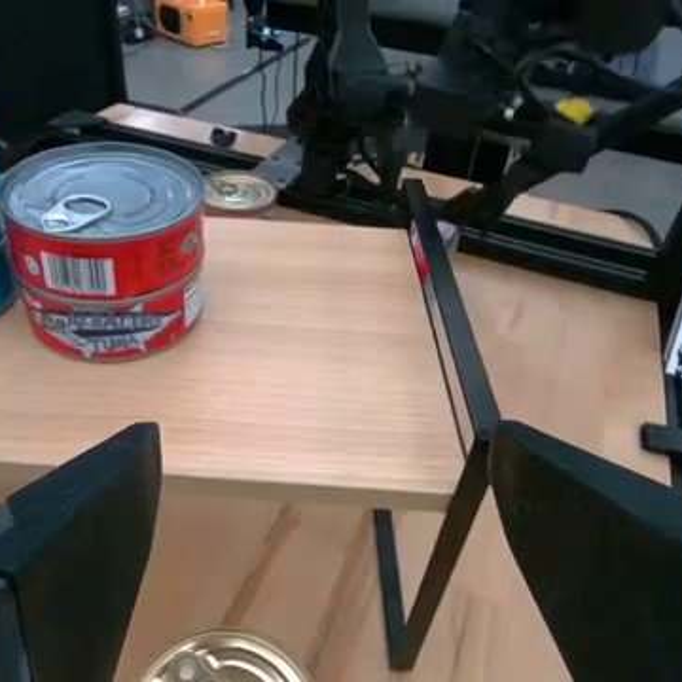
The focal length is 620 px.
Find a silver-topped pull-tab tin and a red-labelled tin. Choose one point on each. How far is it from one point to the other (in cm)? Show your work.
Silver-topped pull-tab tin: pixel (80, 209), depth ≈ 25.2 cm
Red-labelled tin: pixel (118, 330), depth ≈ 26.0 cm
Offset in the image plane ≈ 5.2 cm
Depth offset = 26.0 - 25.2 = 0.8 cm
Straight-line distance = √(offset in the image plane² + depth offset²) = √(5.2² + 0.8²) = 5.3 cm
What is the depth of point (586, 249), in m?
0.62
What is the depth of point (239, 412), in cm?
25.3
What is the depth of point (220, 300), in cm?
31.2
